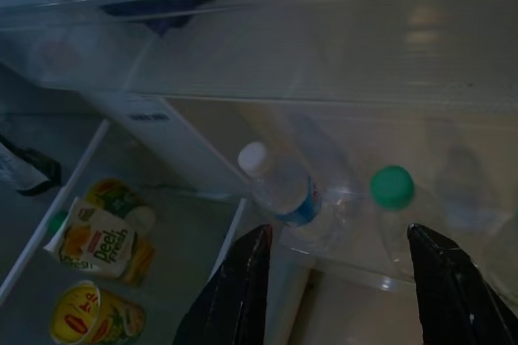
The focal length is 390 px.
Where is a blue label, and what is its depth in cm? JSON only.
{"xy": [306, 213], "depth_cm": 41.1}
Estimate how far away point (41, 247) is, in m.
0.497
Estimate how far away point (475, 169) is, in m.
0.366
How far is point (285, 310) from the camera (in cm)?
78.2
